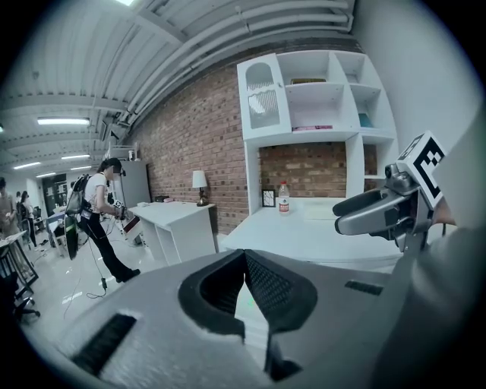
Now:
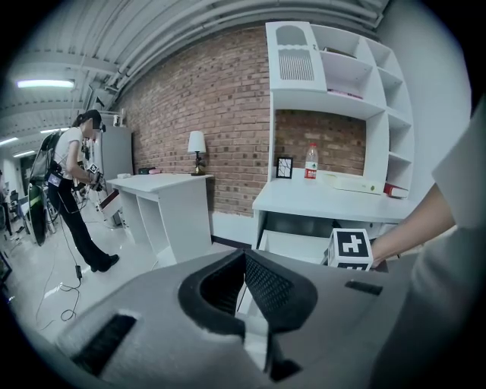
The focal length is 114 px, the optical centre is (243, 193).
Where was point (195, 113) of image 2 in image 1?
[196, 152]
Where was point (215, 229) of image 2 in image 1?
[219, 247]
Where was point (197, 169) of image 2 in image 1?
[201, 200]
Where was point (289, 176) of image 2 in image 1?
[273, 205]
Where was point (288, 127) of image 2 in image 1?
[270, 160]
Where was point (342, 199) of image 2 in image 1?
[296, 234]
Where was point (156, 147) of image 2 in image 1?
[168, 179]
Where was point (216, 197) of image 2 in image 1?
[218, 221]
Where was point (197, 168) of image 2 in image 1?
[201, 199]
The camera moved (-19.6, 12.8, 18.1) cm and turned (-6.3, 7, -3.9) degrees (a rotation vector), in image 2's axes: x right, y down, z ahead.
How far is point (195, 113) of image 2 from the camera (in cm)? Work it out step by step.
In image 1: (196, 152)
Lens distortion: too large to triangulate
Depth by eye ≈ 94.8 cm
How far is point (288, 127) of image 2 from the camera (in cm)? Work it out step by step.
In image 1: (270, 160)
Lens distortion: too large to triangulate
Depth by eye ≈ 76.7 cm
